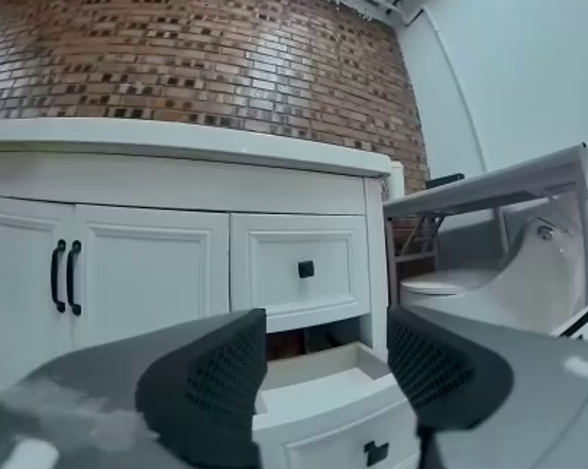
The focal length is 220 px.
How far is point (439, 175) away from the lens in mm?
1060

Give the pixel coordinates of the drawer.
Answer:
(339, 437)

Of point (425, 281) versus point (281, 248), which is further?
point (425, 281)

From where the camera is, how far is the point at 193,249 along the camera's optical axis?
0.37m

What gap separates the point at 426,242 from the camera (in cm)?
97.1

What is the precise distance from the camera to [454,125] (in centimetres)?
92.0

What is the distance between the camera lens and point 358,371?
1.480 feet

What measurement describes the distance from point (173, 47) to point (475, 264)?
1.76 m

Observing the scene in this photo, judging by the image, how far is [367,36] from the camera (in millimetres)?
1060

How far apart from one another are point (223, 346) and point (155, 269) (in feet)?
1.15

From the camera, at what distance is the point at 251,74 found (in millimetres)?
855

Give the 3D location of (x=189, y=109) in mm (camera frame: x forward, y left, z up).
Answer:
(783, 455, 504)

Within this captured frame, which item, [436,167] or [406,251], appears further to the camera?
[436,167]

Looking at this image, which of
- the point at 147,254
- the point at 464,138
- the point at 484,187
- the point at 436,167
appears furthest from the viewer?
the point at 436,167

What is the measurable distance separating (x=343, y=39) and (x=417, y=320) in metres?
1.57

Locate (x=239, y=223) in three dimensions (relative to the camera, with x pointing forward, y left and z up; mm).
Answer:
(392, 98, 18)

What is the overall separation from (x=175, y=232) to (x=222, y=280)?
114 millimetres

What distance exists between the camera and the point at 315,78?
94.3 centimetres
